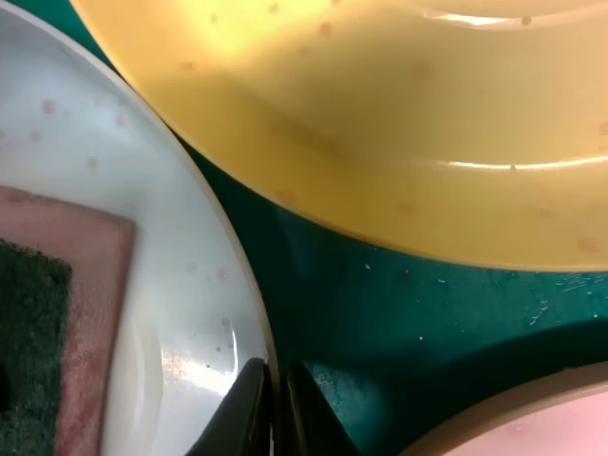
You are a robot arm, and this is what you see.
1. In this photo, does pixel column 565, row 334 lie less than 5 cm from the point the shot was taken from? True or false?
False.
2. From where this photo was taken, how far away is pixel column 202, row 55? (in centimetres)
About 9.4 cm.
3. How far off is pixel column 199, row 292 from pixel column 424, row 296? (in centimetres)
About 5.4 cm.
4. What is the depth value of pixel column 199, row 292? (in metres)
About 0.105 m.
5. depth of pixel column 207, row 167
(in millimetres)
About 103 mm.
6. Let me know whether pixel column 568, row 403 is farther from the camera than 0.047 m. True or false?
True.
